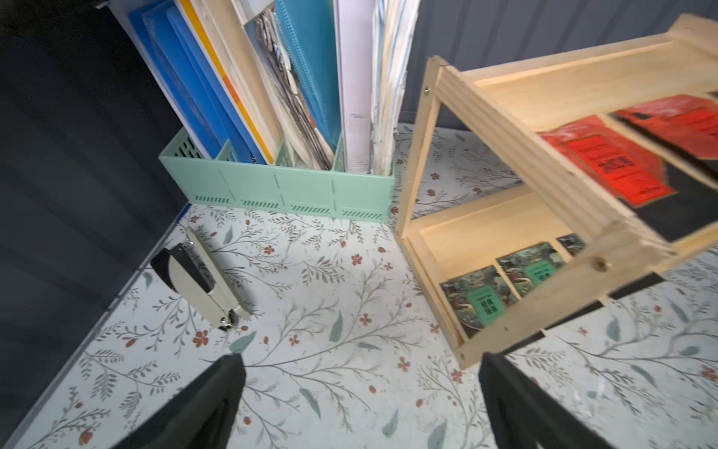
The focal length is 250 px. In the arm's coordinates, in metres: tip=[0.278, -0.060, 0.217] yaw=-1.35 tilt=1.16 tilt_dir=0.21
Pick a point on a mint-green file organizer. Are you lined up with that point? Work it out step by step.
Mint-green file organizer: at (278, 188)
Going straight down, the gripper lands at: (353, 415)
Error right in the image ≈ -0.111 m
Error up in the image ≈ 0.246 m
Image right, in the arm's axes = (cos(yaw), sin(yaw)) = (cos(-1.35), sin(-1.35)) = (0.219, -0.976)
Image up, in the arm's axes = (-sin(yaw), cos(yaw)) = (0.976, 0.219)
Move = error right × image right + error up × image up = -0.111 × (0.219, -0.976) + 0.246 × (0.976, 0.219) = (0.216, 0.162) m
Goal = tip + move = (0.278, -0.060) + (0.216, 0.162) = (0.494, 0.102) m
Length of the move = √(0.216² + 0.162²) = 0.270 m
Lined up (within 0.02 m)? 0.270 ≥ 0.02, so no
